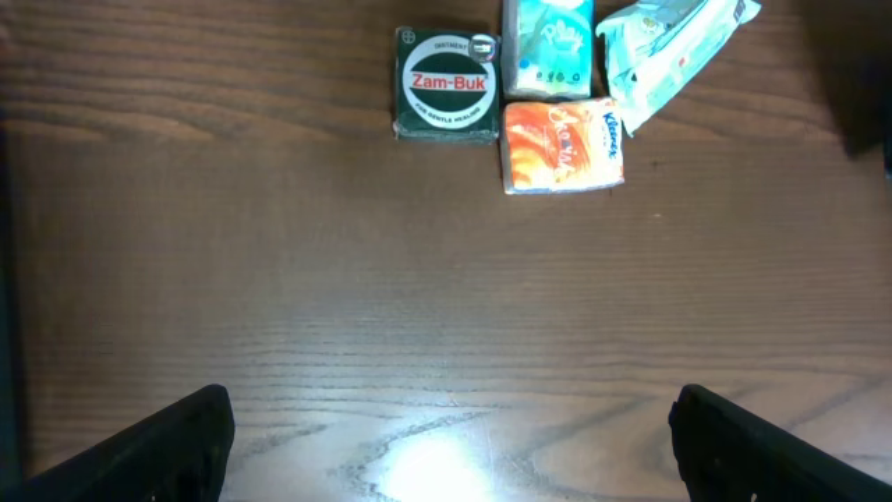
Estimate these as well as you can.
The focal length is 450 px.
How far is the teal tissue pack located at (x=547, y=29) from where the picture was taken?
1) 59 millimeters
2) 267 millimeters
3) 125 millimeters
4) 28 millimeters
2
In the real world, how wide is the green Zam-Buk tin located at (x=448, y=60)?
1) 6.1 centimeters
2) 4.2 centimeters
1
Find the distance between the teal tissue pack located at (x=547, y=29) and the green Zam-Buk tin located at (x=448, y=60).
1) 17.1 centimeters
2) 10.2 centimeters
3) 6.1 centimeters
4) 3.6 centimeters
3
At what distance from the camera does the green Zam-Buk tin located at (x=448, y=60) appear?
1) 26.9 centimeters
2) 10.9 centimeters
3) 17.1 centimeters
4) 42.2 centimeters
1
